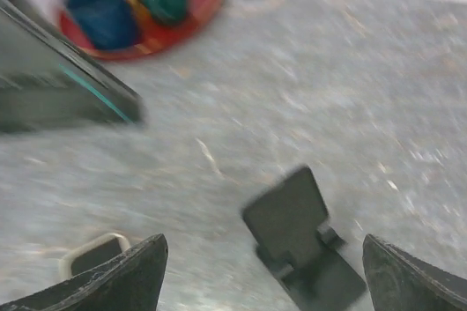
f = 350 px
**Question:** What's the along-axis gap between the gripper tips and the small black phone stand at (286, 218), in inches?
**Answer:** 3.5 inches from the fingertips.

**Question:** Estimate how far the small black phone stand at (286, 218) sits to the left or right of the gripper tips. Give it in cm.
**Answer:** Close to 1.7 centimeters to the right.

